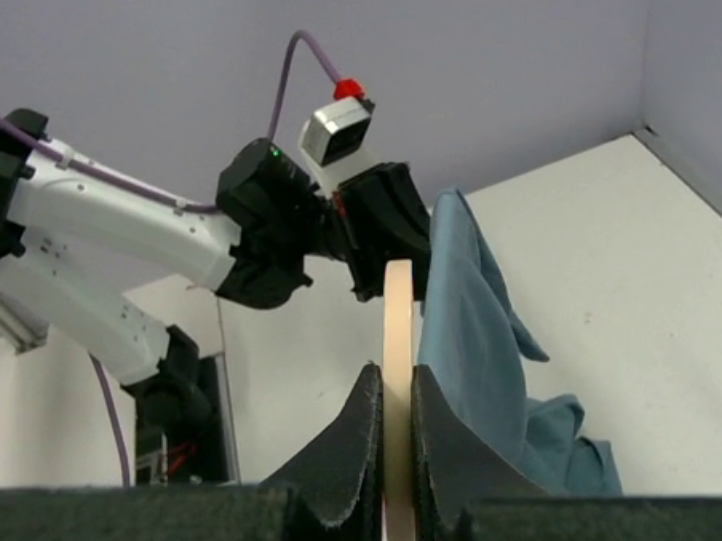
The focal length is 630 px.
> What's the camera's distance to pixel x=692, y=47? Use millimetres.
826 millimetres
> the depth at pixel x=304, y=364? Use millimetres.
834 millimetres
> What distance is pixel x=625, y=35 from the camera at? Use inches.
36.1 inches
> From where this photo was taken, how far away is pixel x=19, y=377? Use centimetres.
94.7 centimetres
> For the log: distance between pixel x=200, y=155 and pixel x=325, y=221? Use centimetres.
42.1 centimetres
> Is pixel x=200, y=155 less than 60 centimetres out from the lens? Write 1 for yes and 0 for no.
0
